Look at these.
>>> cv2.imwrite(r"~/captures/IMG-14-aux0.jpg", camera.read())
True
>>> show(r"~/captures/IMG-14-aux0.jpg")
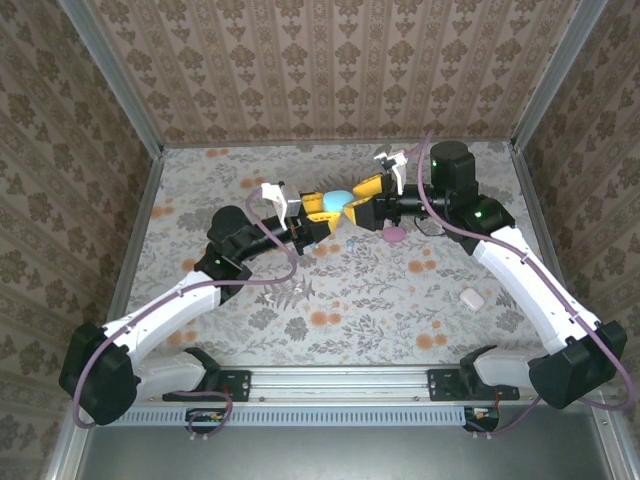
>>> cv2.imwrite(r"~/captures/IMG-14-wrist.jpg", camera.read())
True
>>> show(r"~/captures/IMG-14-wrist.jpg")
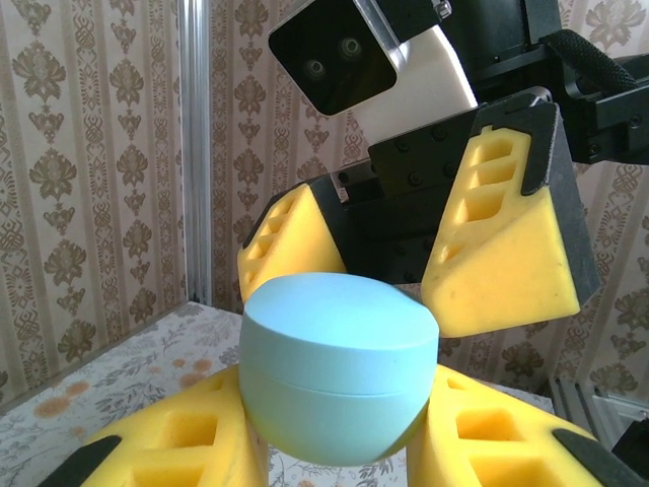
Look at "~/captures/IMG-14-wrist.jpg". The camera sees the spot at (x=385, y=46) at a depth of one hundred forty millimetres.
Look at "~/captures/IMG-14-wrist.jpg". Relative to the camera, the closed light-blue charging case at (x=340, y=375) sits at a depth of sixty-two millimetres.
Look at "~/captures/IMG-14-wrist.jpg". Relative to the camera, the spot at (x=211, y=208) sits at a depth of eight hundred fifty millimetres.
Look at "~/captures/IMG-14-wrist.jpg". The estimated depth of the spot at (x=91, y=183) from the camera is six hundred twenty millimetres.
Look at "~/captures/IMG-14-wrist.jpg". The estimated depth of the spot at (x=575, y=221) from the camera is one hundred five millimetres.
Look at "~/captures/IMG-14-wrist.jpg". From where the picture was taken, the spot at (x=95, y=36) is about five hundred eighty-one millimetres away.
